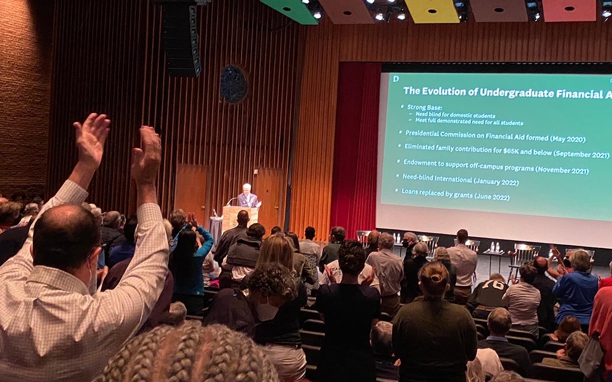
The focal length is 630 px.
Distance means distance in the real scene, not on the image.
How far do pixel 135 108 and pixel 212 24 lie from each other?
225 centimetres

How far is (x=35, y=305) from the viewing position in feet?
4.56

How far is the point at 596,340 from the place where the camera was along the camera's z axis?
11.2 ft

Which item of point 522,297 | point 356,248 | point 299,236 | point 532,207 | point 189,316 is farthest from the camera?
point 299,236

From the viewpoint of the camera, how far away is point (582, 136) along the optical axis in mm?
11055

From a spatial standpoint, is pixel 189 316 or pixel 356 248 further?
pixel 189 316

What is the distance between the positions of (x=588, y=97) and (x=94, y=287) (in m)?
10.9

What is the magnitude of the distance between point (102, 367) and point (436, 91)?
1118cm

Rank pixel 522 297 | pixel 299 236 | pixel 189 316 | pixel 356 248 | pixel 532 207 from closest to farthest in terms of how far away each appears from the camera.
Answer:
1. pixel 356 248
2. pixel 189 316
3. pixel 522 297
4. pixel 532 207
5. pixel 299 236

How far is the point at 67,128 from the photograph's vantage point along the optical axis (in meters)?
12.2

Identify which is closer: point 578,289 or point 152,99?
point 578,289

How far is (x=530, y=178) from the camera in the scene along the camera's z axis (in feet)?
37.6

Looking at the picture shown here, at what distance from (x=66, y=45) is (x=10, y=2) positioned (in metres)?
1.31

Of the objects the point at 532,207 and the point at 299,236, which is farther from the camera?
the point at 299,236

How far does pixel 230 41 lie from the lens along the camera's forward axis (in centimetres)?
1260

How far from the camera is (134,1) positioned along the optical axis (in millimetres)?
11879

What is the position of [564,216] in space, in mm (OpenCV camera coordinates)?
(4641, 461, 11321)

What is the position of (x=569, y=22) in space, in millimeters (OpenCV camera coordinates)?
(4738, -3027, 11302)

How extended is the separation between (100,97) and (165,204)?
7.97 ft

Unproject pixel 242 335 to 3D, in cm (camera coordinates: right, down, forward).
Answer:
(-9, 20, 87)

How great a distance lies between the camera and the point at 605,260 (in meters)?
12.0

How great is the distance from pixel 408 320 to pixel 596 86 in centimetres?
953

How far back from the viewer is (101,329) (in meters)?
1.41
